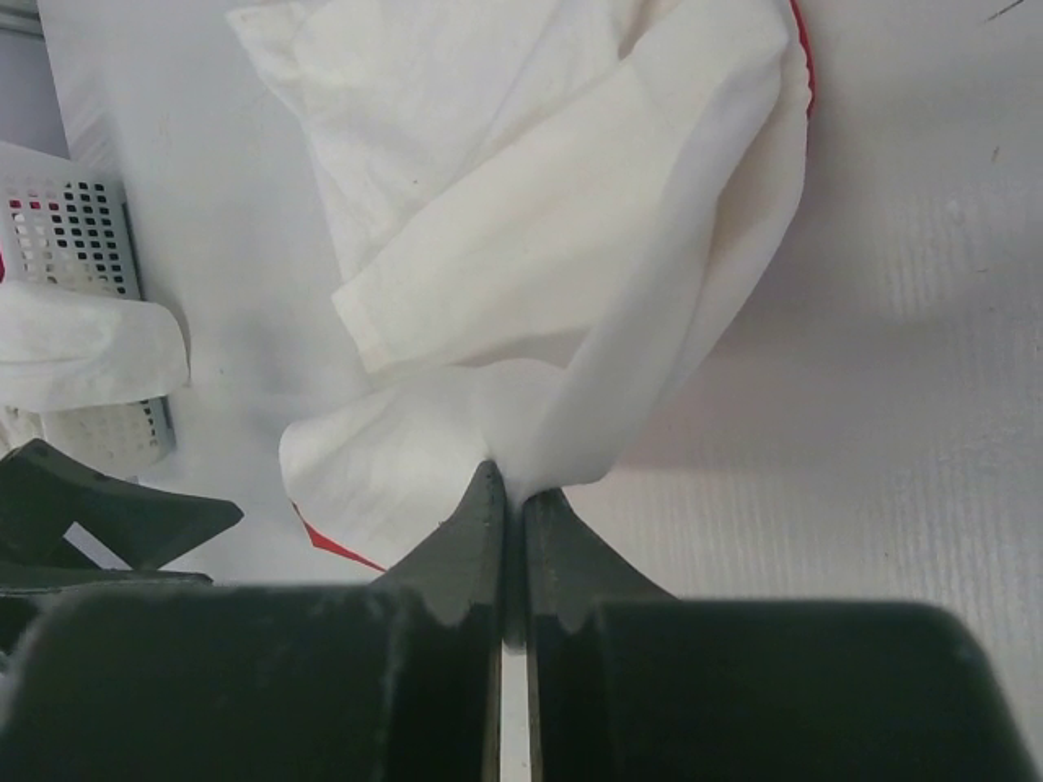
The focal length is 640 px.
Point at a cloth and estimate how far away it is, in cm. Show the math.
Pixel: (74, 349)
Endpoints: (93, 295), (93, 406)
Span in the image = 406 - 295 = 111 px
Physical span ~ 9.1 cm
Depth = focal length * physical span / span in the image = 640 * 9.1 / 111 = 52.5 cm
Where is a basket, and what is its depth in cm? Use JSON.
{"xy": [62, 220], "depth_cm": 55.2}
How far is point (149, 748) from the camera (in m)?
0.029
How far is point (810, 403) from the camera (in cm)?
21.0
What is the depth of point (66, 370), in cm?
50.4
